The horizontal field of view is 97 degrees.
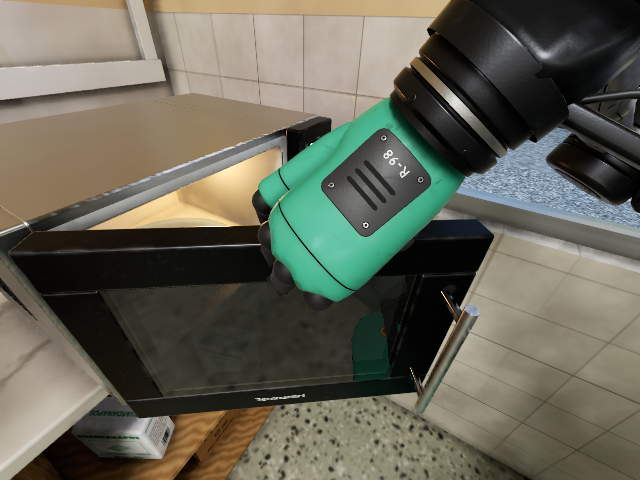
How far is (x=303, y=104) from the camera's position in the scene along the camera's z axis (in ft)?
2.51

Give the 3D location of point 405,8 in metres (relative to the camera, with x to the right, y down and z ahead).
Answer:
(0.166, -0.451, 0.552)

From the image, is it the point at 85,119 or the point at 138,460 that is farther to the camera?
the point at 138,460

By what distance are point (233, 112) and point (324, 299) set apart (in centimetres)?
51.3

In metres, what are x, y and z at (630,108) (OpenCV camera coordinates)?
(0.242, -0.102, 0.221)

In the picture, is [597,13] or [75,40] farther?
[75,40]

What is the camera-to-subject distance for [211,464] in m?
0.98

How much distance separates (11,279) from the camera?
0.26 metres

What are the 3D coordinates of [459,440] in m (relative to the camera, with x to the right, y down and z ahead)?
(0.568, 0.816, 1.155)

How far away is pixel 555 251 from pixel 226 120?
0.74 metres

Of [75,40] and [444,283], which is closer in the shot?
[444,283]

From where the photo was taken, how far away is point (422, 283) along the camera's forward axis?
26.5 cm

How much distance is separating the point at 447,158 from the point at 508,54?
37 millimetres

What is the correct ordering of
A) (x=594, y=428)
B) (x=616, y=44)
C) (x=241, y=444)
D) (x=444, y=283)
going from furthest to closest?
(x=241, y=444)
(x=594, y=428)
(x=444, y=283)
(x=616, y=44)

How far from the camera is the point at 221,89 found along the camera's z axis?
2.882 feet

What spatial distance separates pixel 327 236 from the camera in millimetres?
132

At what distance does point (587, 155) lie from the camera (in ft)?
1.00

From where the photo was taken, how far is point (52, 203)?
9.95 inches

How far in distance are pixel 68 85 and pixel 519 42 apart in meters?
1.02

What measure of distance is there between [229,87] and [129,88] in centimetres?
31.0

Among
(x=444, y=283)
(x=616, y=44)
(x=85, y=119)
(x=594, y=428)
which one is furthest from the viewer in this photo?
(x=594, y=428)

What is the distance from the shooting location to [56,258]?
0.680ft

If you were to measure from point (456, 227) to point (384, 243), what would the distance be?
147mm
